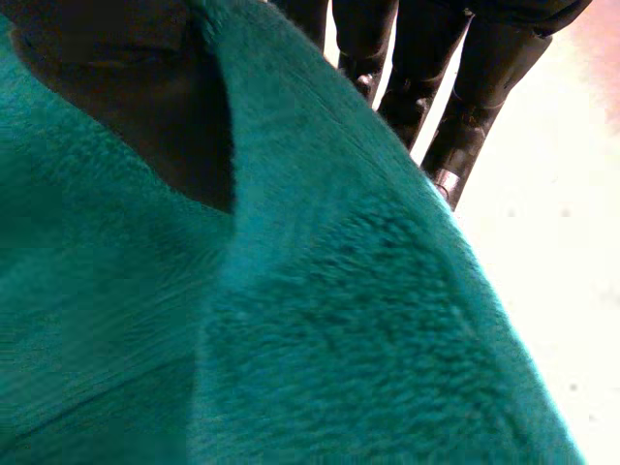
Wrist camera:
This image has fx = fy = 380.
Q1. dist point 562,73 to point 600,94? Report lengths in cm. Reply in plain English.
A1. Between point 562,73 and point 600,94, the distance is 10.3 centimetres.

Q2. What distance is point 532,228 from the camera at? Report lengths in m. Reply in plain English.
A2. Relative to the camera, point 532,228 sits at a depth of 0.927 metres.

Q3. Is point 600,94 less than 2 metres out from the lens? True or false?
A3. True

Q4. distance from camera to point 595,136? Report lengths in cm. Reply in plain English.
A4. Relative to the camera, point 595,136 sits at a depth of 92.3 centimetres.

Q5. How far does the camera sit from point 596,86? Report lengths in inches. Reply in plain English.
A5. Point 596,86 lies at roughly 36.9 inches from the camera.

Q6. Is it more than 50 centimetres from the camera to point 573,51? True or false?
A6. True

